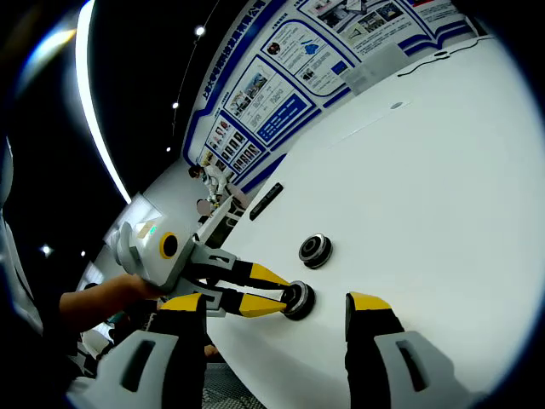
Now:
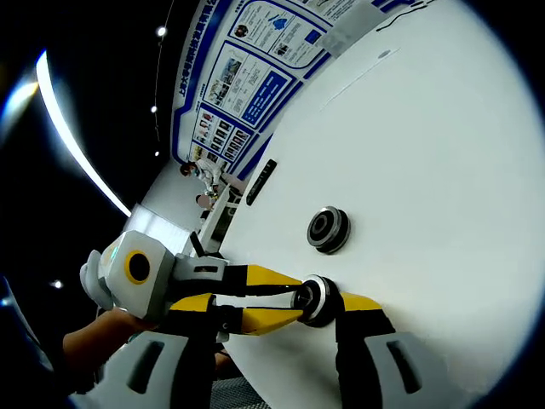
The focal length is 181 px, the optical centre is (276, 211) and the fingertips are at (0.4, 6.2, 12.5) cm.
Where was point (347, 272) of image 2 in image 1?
[324, 282]
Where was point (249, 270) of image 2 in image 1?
[254, 267]
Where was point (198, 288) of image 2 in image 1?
[210, 272]
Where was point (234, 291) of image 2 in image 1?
[236, 281]
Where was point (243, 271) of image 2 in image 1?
[249, 266]
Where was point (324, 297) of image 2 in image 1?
[302, 298]
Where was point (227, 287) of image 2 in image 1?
[233, 276]
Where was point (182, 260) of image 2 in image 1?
[200, 247]
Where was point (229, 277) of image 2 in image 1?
[236, 269]
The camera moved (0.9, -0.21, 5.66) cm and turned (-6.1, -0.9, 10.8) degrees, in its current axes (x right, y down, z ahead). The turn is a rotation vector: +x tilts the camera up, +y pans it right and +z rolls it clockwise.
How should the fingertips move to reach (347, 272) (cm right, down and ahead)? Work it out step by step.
In image 1: (324, 282)
Lens distortion: small
Corrected for the turn = (324, 282) rotated by (6.1, 0.9, -10.8) degrees = (336, 251)
Parallax in y = 251 − 272 = -21 px
Pixels from centre = 251 − 211 = 40 px
Depth = (focal length × move down − pixels from centre × move ahead) ÷ parallax = (181 × (-0.21) − 40 × 5.66) ÷ (-21) = (-38.01 − 226.4) ÷ (-21) = -264.41 ÷ (-21) = 12.6 cm
Right of the camera ≈ 5.5 cm
Down from the camera ≈ 4.7 cm
Offset = (right, down, depth) − fingertips = (5.5, 4.7, 12.6) − (0.4, 6.2, 12.5) = (5.1, -1.5, 0.1) cm
Would closing now pinch that exact spot? no
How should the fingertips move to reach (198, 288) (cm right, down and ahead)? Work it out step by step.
In image 1: (210, 272)
Lens distortion: too large to triangulate
Depth ≈ 14.8 cm
Right of the camera ≈ -7.3 cm
Down from the camera ≈ 7.3 cm
Offset = (right, down, depth) − fingertips = (-7.3, 7.3, 14.8) − (0.4, 6.2, 12.5) = (-7.7, 1.1, 2.3) cm
Would closing now pinch that exact spot? no
